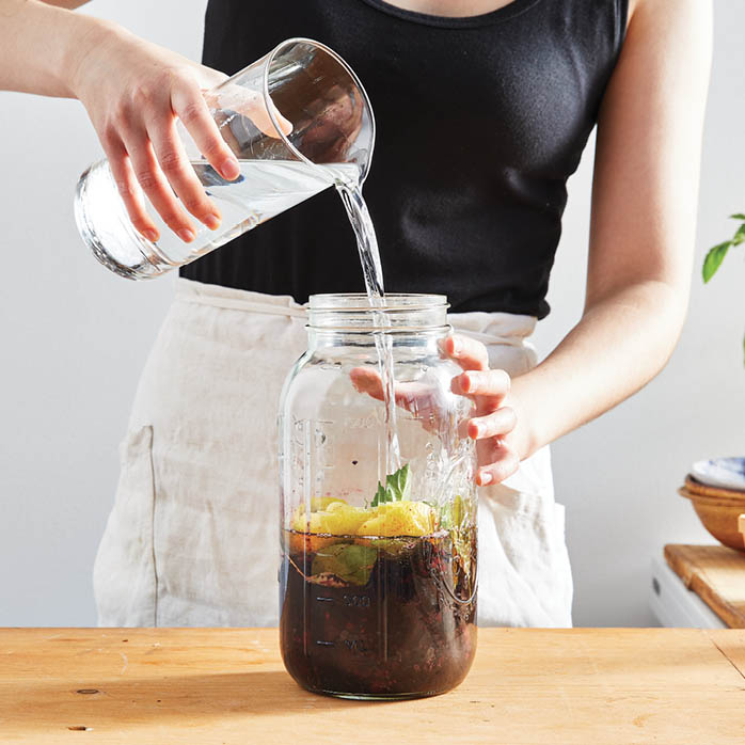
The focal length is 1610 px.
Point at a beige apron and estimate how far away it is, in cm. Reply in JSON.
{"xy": [232, 477], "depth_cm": 123.2}
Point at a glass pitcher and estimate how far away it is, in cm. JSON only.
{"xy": [369, 522], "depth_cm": 88.3}
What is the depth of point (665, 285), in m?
1.196
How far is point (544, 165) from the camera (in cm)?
124.8
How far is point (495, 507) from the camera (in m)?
1.231
